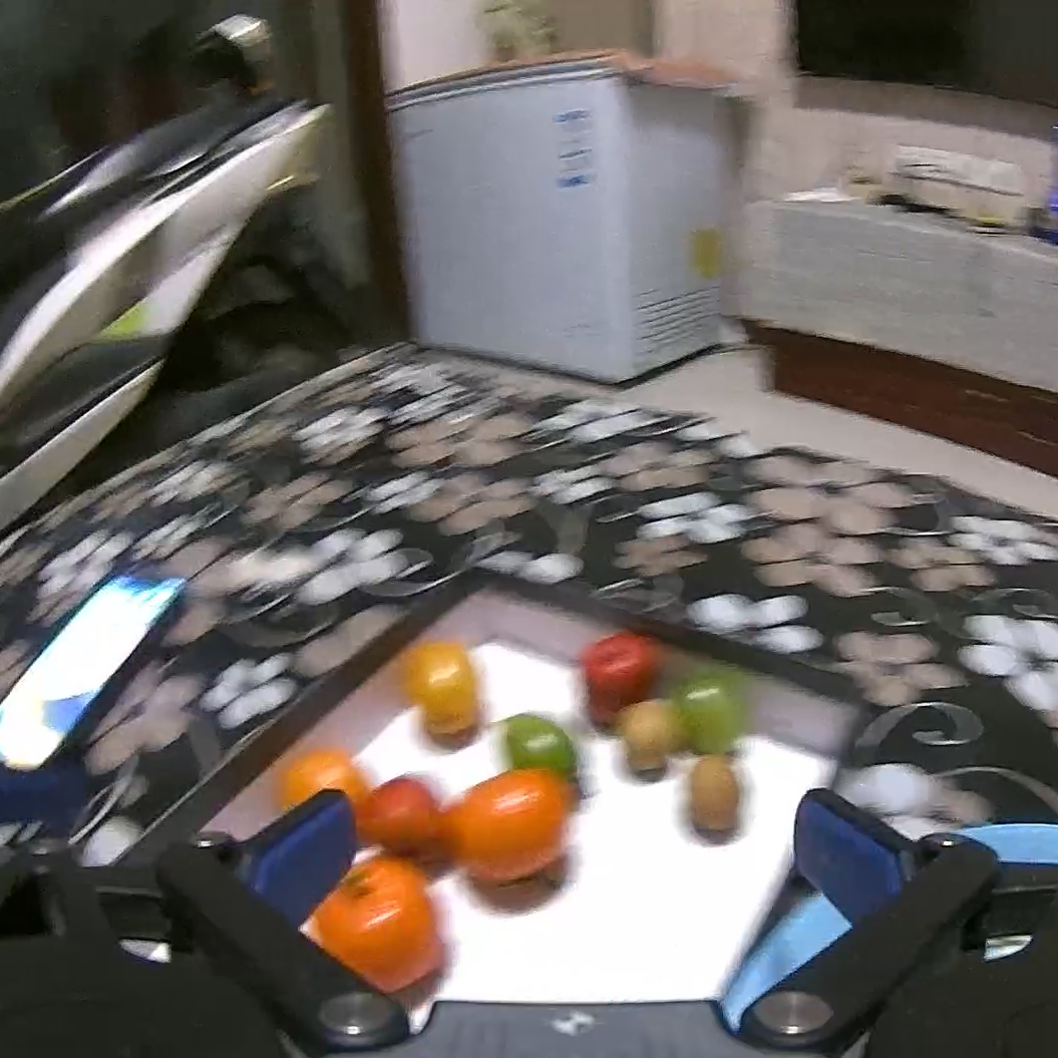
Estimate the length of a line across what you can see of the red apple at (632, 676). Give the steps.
Actual span ≈ 2.9 cm
Endpoints: (584, 684), (659, 673)
Apparent span = √((659 - 584)² + (684 - 673)²) = 76 px
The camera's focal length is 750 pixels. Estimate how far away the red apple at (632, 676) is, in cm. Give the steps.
Distance = focal length · actual span / apparent span = 750 · 2.9 / 76 = 28.6 cm
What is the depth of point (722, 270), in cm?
204.5
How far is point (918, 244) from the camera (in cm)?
137.9
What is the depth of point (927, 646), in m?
0.329
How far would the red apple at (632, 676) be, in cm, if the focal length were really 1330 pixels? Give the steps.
Distance = focal length · actual span / apparent span = 1330 · 2.9 / 76 = 50.8 cm
